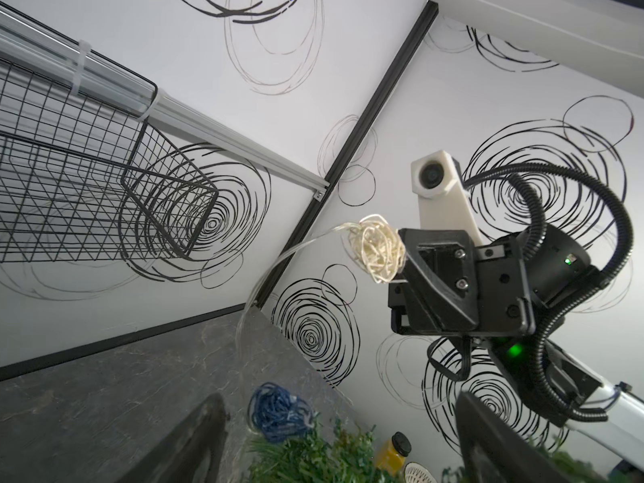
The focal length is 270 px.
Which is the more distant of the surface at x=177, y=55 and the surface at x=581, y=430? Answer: Probably the surface at x=177, y=55.
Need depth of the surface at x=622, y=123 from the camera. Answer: The surface at x=622, y=123 sits about 53.4 centimeters away.
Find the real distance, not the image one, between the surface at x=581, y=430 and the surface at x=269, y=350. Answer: It comes to 63.4 centimeters.
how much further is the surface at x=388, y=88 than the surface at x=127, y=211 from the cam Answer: About 29.4 centimeters.
